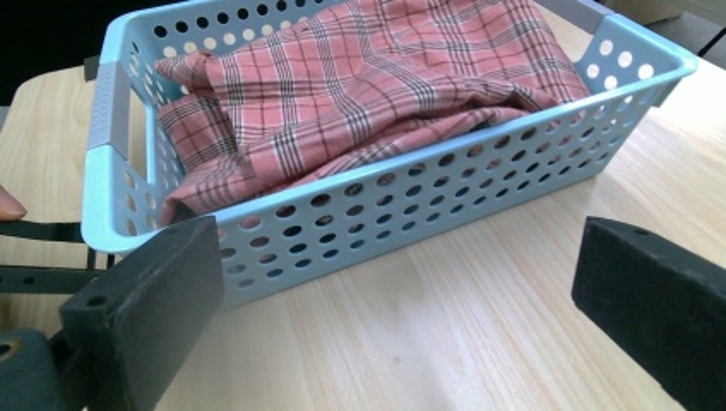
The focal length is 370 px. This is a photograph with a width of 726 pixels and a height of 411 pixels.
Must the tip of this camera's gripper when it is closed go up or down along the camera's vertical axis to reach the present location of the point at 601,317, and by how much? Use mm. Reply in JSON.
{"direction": "down", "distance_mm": 19}

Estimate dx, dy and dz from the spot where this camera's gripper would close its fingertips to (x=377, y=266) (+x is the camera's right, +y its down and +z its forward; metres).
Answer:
(0.000, 0.029, 0.104)

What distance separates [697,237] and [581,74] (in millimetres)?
122

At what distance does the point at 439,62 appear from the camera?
0.24 m

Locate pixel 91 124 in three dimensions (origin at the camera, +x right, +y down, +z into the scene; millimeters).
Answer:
(-131, -39, 179)

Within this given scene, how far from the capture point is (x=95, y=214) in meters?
0.14

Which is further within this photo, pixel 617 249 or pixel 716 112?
pixel 716 112

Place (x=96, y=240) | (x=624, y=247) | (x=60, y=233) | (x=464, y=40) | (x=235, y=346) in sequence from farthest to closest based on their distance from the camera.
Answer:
(x=464, y=40) > (x=235, y=346) > (x=60, y=233) > (x=96, y=240) > (x=624, y=247)

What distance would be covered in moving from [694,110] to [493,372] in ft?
0.92

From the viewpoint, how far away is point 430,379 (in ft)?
0.58

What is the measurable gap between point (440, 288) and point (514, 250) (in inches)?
2.04

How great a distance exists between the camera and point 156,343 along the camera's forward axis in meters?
0.07

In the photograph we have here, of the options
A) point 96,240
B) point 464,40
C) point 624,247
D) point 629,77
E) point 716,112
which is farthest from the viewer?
point 716,112

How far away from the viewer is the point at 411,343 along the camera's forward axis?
188 mm

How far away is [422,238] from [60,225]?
17.6 centimetres

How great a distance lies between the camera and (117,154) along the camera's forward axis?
0.17m

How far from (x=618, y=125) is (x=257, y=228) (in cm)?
20.1

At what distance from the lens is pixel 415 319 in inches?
7.71

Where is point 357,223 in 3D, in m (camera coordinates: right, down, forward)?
(-0.003, 0.009, 0.182)

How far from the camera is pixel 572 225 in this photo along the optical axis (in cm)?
22.9

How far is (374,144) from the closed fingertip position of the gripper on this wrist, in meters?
0.06

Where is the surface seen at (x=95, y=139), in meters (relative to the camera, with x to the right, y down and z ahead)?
(-0.124, -0.030, 0.171)

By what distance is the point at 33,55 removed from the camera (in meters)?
1.12

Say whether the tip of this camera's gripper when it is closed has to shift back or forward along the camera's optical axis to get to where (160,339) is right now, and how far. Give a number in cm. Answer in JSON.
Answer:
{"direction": "back", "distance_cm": 4.5}

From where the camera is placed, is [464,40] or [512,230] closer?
[512,230]

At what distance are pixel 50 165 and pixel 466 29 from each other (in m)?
0.33
